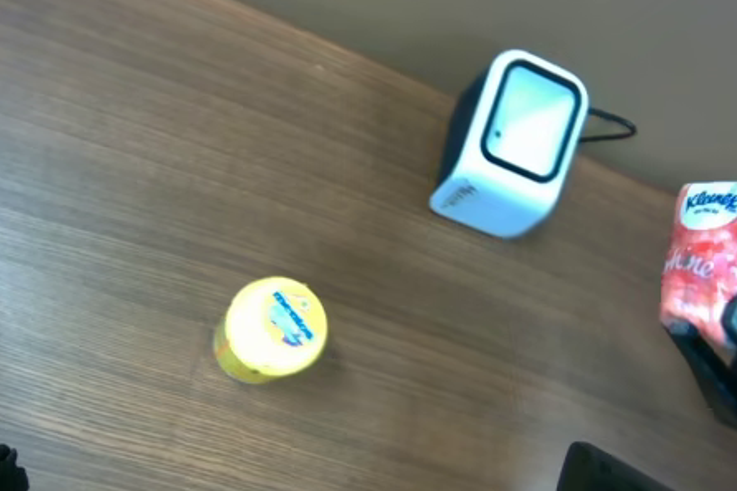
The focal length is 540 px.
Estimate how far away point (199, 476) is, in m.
0.360
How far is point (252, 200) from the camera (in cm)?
42.2
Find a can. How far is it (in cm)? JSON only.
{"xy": [270, 334], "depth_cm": 29.4}
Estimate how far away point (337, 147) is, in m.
0.456
